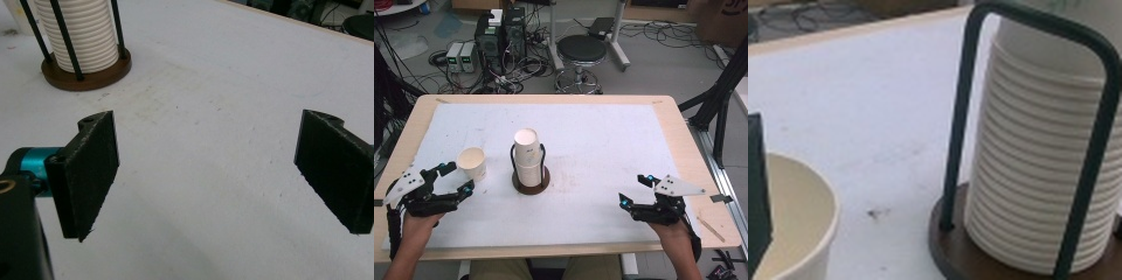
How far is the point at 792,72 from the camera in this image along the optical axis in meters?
0.461

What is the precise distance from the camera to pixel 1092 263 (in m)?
0.264

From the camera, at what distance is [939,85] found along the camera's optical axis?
0.470 meters

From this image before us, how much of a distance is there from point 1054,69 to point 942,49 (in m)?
0.343

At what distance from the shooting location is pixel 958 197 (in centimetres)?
30.3

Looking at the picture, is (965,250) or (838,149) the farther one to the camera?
(838,149)

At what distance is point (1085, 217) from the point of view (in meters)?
0.222

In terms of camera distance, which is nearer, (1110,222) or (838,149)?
(1110,222)

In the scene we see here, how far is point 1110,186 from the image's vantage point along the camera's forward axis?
0.792ft

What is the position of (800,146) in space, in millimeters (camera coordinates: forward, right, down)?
(357, -88, 4)

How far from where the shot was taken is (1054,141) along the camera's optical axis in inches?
8.81

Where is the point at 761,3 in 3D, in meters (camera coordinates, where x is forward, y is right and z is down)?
(2.689, -0.851, -0.667)

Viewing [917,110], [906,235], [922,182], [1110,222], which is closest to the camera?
[1110,222]

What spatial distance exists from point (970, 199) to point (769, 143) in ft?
0.501

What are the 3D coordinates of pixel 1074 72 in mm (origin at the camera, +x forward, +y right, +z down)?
(211, 53, -26)

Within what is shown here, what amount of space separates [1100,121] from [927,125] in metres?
0.212

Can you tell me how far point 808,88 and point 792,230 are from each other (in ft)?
0.885

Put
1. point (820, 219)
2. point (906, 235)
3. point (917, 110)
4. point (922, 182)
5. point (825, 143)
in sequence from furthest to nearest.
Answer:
point (917, 110), point (825, 143), point (922, 182), point (906, 235), point (820, 219)

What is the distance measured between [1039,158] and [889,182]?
0.408 ft

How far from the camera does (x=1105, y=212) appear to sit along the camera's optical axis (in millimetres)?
251

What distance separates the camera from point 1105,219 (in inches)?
10.05

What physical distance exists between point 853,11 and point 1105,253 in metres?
2.651

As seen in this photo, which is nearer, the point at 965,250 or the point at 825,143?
the point at 965,250
